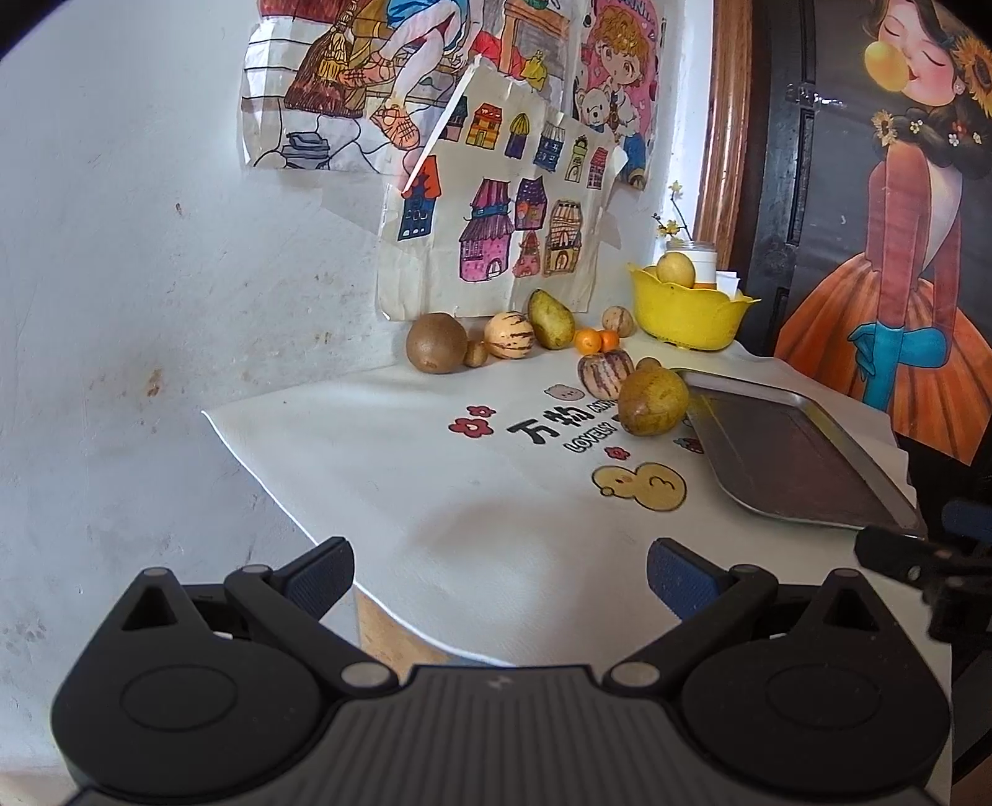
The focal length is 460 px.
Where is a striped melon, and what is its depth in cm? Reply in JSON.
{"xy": [509, 335], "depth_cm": 45.8}
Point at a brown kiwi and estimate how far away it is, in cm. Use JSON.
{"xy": [436, 351], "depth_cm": 39.5}
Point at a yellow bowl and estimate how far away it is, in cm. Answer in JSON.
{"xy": [689, 310], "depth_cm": 59.1}
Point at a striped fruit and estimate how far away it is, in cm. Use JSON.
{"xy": [605, 374], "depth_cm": 38.6}
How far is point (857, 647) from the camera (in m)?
0.053
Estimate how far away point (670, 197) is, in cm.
69.0
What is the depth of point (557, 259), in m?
0.549
